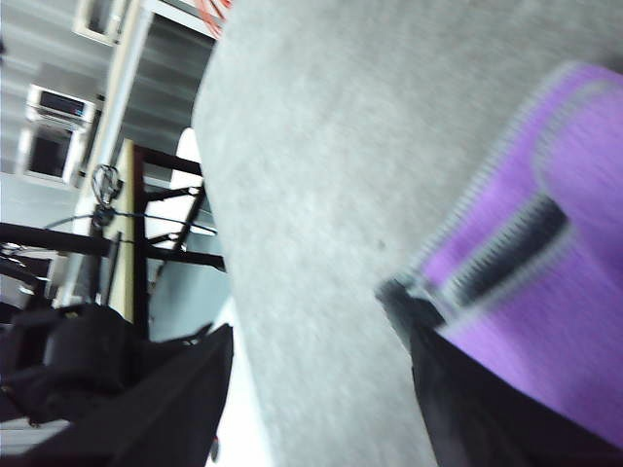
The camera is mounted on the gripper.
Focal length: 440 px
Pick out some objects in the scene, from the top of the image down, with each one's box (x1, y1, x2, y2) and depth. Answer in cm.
- purple cloth: [417, 64, 623, 448], 13.0 cm
- black metal frame: [132, 145, 225, 339], 98.1 cm

